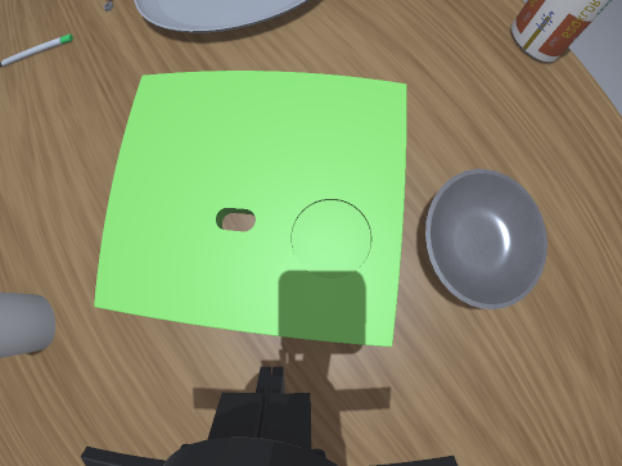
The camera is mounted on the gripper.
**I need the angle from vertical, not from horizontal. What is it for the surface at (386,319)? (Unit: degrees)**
90

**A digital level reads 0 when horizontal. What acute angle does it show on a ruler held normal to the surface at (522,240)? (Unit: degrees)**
41

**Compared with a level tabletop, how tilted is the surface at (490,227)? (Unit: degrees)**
0

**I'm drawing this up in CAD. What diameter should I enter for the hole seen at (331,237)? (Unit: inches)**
1.9

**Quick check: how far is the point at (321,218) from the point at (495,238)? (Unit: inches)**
4.7

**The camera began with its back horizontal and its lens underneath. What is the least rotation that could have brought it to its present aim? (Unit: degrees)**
10

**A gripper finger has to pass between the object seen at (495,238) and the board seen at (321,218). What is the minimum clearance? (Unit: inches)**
0.6

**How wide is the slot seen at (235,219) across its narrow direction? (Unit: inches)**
0.6

